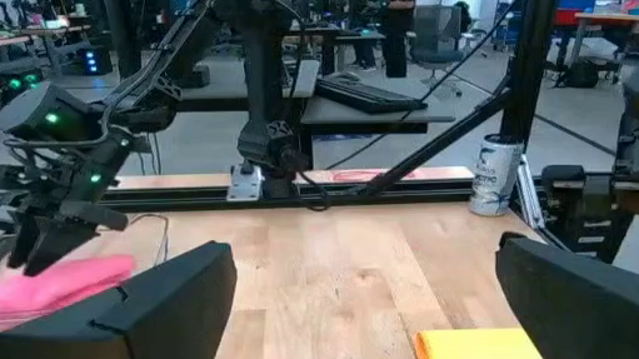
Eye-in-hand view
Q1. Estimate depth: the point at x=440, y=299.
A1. Roughly 48.4 centimetres from the viewpoint.

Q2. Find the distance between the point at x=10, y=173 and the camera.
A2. That's 41.0 centimetres.

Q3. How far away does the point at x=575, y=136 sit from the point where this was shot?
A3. I'd estimate 283.7 centimetres.

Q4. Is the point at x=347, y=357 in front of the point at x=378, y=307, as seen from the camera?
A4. yes

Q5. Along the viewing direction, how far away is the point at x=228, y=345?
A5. The depth is 42.2 centimetres.

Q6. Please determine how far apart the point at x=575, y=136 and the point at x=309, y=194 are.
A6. Roughly 281.1 centimetres in a straight line.

